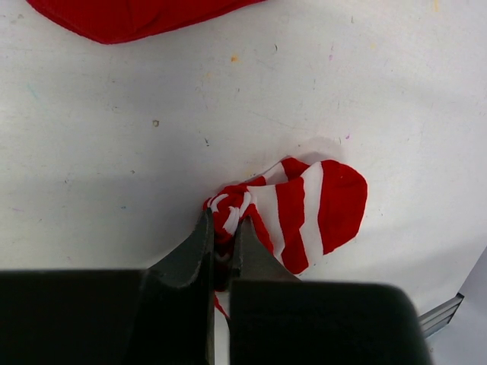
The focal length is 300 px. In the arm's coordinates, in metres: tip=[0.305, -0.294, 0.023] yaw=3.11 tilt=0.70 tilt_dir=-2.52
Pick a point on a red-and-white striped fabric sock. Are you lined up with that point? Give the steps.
Red-and-white striped fabric sock: pixel (305, 209)
Where the gripper would land, going straight down: (217, 207)
Offset right in the image ≈ 0.051 m
Offset up in the image ≈ -0.010 m
Image right, in the arm's axes = (cos(yaw), sin(yaw)) = (cos(3.11), sin(3.11)) = (-1.000, 0.032)
Image up, in the arm's axes = (-sin(yaw), cos(yaw)) = (-0.032, -1.000)
Move = offset right × image right + offset up × image up = 0.051 × (-1.000, 0.032) + (-0.010) × (-0.032, -1.000) = (-0.051, 0.012) m
Target = tip + move = (0.305, -0.294) + (-0.051, 0.012) = (0.254, -0.282) m
Length of the move = √((-0.051)² + 0.012²) = 0.052 m
Lined up (within 0.02 m)? 0.052 ≥ 0.02, so no
